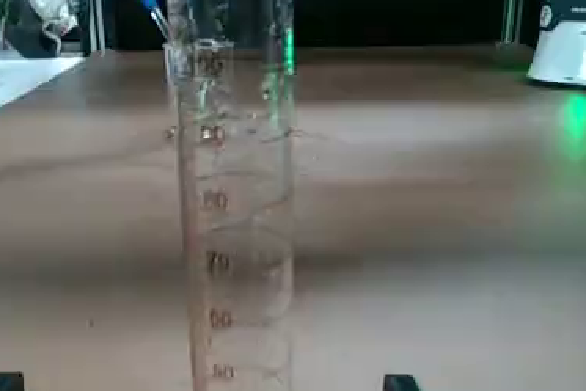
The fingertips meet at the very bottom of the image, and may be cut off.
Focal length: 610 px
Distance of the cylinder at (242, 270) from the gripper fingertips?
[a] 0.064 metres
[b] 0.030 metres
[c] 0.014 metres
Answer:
[b]
